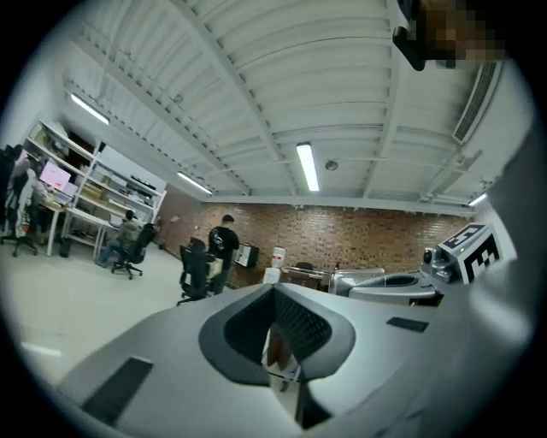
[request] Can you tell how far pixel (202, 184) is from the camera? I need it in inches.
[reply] Roughly 273.0 inches from the viewpoint.
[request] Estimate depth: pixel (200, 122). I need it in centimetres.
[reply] Close to 293.4 centimetres.
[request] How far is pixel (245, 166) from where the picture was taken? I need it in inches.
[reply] It's about 181.5 inches away.
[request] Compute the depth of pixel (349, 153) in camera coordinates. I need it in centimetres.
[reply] The depth is 307.2 centimetres.
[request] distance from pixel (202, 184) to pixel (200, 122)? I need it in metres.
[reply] About 4.611 metres apart.
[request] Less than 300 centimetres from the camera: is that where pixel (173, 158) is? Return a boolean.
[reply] false
